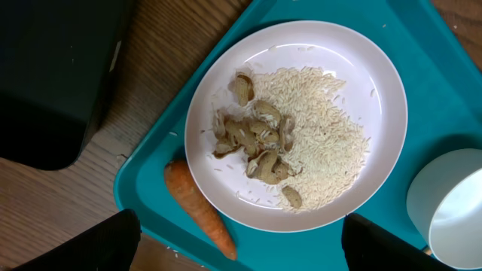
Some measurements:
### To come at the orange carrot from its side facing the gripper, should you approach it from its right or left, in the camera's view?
right

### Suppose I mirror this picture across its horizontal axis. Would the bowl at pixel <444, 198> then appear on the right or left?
right

